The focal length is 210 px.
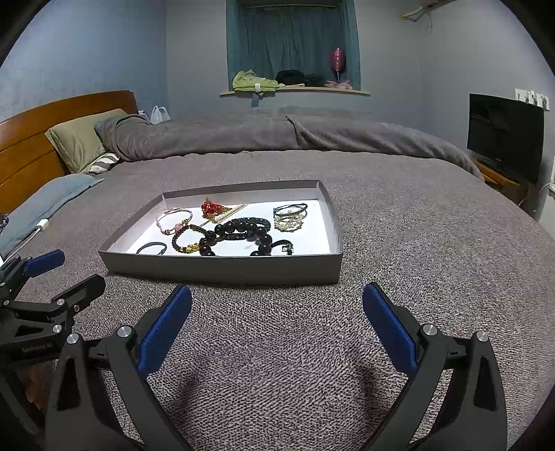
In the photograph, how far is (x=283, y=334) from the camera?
5.71 inches

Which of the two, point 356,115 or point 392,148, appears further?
point 356,115

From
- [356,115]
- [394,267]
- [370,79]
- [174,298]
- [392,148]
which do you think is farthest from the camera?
[370,79]

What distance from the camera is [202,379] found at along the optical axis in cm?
11.2

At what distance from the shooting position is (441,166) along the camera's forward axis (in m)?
0.530

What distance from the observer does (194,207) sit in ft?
1.203

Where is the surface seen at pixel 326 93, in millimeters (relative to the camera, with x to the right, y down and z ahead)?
(552, -1417, 1882)

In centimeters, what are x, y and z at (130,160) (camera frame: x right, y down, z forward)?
(-72.9, -34.1, 86.5)

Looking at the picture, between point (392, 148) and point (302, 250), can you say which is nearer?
point (302, 250)

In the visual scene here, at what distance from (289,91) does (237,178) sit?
1.959 meters

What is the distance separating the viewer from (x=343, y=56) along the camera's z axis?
1875mm

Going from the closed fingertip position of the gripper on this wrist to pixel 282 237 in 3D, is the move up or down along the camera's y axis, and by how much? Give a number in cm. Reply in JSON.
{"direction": "up", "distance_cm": 2.5}

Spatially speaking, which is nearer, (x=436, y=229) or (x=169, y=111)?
(x=436, y=229)

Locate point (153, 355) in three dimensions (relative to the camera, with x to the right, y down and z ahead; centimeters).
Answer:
(-4.6, 4.9, 6.1)

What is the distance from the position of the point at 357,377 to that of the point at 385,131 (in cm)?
79.1

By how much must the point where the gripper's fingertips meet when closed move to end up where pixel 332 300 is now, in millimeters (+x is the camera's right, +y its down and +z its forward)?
(48, 25, 40)

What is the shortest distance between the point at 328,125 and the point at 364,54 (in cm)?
186.8

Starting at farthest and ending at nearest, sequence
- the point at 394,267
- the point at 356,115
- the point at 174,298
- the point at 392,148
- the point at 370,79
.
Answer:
the point at 370,79 > the point at 356,115 > the point at 392,148 > the point at 394,267 > the point at 174,298

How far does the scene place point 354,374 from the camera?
0.355 feet

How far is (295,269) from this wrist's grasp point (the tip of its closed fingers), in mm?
56

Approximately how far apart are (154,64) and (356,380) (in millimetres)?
2722

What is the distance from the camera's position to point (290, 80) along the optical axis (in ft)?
6.199

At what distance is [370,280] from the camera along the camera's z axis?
183mm

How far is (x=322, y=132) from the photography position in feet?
2.250

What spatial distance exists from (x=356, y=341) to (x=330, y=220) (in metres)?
0.150

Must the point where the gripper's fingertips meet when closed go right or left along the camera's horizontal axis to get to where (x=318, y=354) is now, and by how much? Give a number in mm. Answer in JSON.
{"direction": "right", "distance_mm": 29}

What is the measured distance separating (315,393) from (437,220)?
0.306 meters
